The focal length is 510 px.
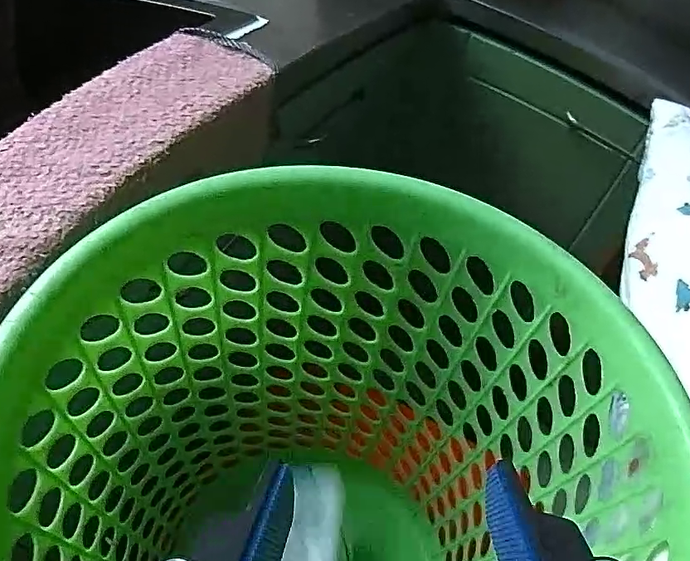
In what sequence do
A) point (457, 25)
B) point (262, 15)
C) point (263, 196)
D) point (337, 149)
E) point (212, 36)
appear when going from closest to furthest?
point (263, 196), point (212, 36), point (262, 15), point (337, 149), point (457, 25)

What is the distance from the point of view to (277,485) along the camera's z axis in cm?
10.7

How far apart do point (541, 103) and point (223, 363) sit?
54.2cm

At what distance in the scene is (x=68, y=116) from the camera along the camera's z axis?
260 mm

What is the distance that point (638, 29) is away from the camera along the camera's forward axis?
2.401 ft

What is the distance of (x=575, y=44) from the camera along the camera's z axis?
53.9 centimetres

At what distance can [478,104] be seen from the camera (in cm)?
64.8

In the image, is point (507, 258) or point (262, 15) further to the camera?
point (262, 15)

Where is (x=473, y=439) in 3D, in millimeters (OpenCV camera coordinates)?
(76, 94, 289)

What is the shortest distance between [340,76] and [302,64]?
0.090 m

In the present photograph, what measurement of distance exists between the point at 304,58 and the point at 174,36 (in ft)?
0.328

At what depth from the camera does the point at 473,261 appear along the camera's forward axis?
233 millimetres

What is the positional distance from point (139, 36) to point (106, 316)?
1.149ft

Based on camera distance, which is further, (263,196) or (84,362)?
(263,196)

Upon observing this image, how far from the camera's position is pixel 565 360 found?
0.219m

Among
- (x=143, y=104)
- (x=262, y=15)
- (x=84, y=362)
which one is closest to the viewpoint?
(x=84, y=362)

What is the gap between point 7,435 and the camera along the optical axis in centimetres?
13.3

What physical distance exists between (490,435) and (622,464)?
0.094 metres

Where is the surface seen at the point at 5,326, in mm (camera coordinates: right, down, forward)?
(-115, 11, 145)

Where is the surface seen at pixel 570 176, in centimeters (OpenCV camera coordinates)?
(30.7, -15.1, 65.2)

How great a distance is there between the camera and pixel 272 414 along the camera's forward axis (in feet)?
1.052

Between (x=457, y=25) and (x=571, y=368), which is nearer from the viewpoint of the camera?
(x=571, y=368)

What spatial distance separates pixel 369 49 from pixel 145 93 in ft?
0.871
